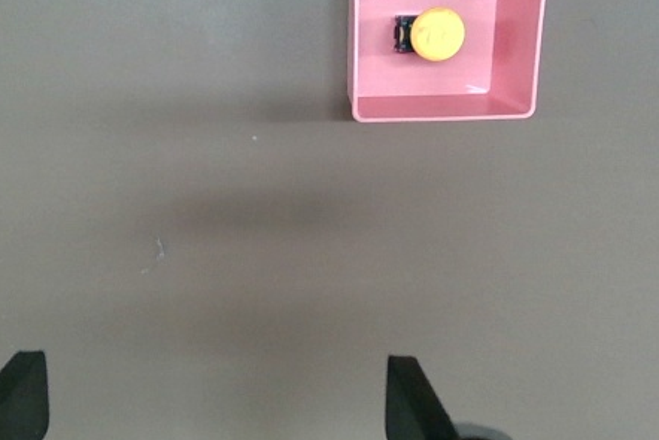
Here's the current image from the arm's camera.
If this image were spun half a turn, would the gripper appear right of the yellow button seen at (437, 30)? yes
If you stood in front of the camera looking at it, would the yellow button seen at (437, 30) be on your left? yes
